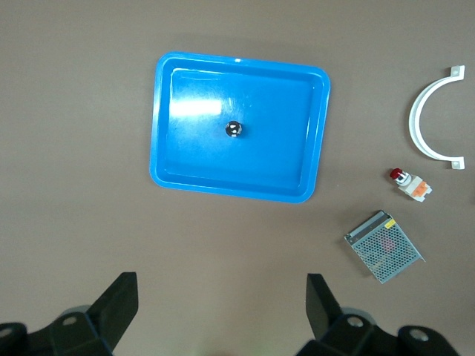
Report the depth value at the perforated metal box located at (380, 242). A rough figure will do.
It's roughly 58 cm from the lens.
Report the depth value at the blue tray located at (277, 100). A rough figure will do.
It's roughly 57 cm from the lens.
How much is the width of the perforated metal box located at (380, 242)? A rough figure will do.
I'd put it at 10 cm.
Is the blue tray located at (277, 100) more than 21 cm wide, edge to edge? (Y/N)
Y
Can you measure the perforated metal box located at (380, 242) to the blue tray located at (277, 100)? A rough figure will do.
About 35 cm, straight-line.
